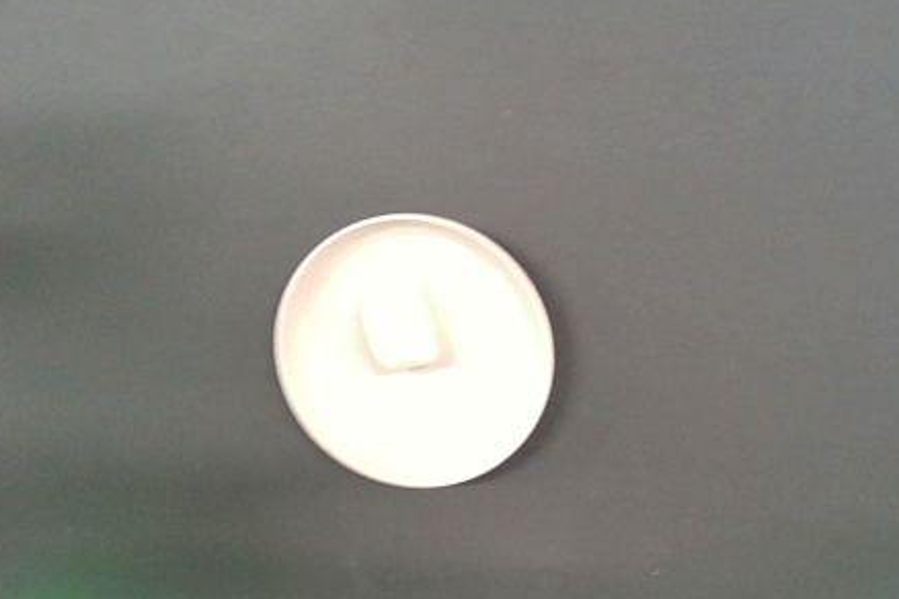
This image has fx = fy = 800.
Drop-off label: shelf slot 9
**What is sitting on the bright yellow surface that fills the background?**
The background surface is dark grey, not bright yellow.

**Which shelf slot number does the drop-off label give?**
The label gives shelf slot 9.

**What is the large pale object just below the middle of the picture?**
A white plate or shallow dish

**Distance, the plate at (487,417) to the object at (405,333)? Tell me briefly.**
Approximately 8.4 cm.

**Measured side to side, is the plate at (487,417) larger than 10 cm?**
Yes

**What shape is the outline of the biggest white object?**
Round

